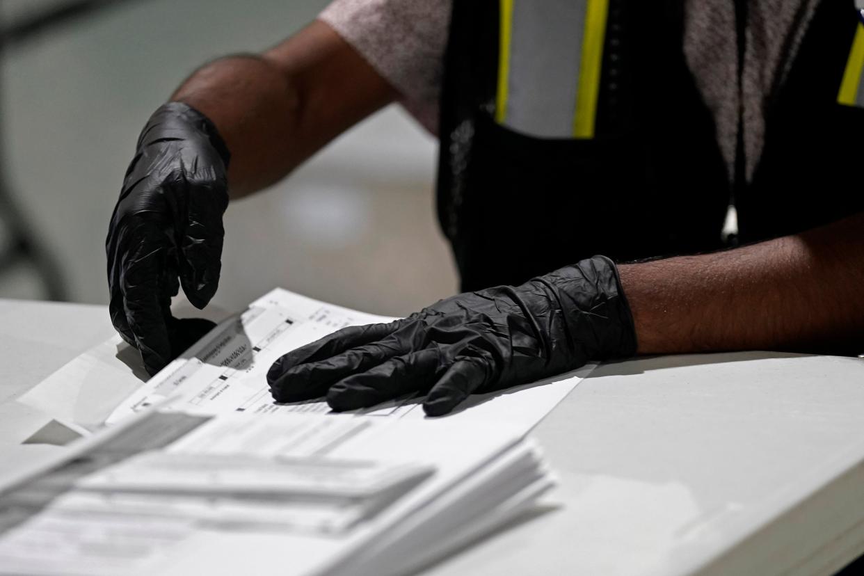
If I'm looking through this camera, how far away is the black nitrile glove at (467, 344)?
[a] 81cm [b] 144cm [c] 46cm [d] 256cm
[a]
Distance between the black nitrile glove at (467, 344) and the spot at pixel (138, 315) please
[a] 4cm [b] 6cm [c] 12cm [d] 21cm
[d]
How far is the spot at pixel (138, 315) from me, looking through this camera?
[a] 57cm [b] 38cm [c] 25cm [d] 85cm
[d]
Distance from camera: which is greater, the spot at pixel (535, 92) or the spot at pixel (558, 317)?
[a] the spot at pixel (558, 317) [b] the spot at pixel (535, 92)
[b]
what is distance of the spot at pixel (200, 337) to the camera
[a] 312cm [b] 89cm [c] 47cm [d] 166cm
[b]
